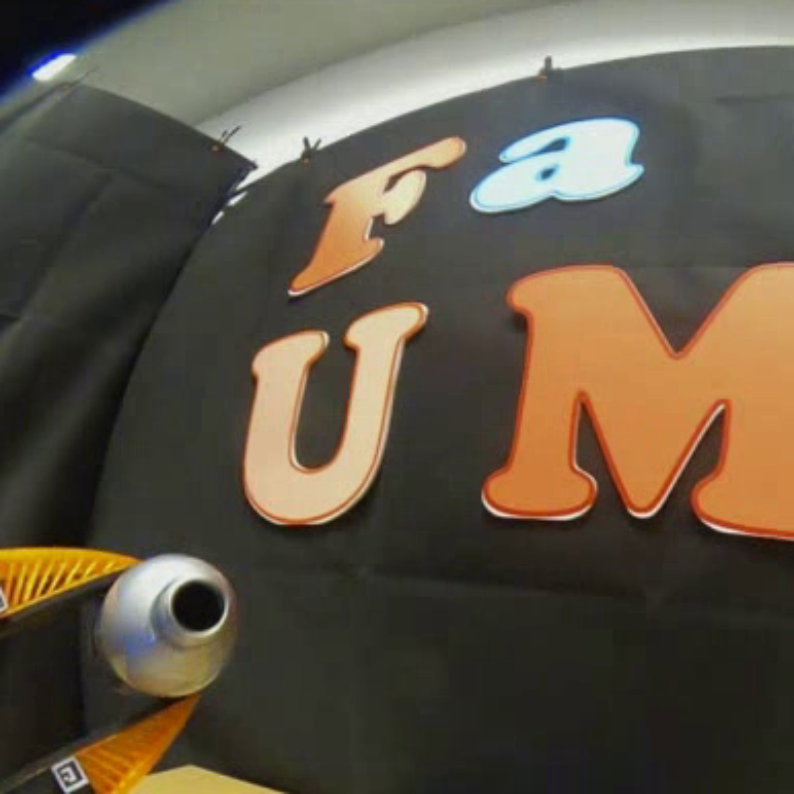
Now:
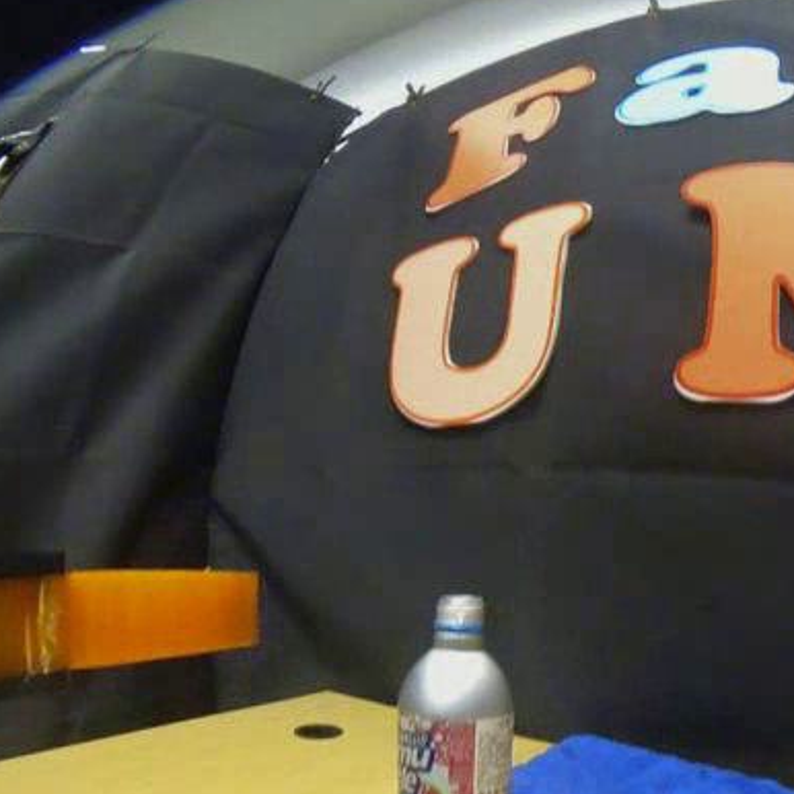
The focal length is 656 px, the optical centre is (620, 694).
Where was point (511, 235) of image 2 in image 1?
[356, 333]
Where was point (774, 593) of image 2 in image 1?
[565, 692]
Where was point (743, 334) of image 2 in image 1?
[543, 451]
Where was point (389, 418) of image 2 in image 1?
[242, 512]
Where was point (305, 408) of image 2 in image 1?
[170, 492]
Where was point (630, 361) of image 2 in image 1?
[455, 462]
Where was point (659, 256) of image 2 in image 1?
[485, 359]
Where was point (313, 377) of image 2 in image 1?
[178, 462]
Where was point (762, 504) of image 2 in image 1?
[554, 612]
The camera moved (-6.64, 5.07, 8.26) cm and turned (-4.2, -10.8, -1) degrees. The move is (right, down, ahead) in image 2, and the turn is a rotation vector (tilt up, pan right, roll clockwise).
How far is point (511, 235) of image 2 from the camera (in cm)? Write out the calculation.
Match in image 1: (356, 333)
Lens distortion: too large to triangulate
Depth by eye ≈ 59.6 cm
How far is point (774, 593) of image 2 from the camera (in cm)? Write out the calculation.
Match in image 1: (565, 692)
Lens distortion: too large to triangulate
Depth by eye ≈ 55.7 cm
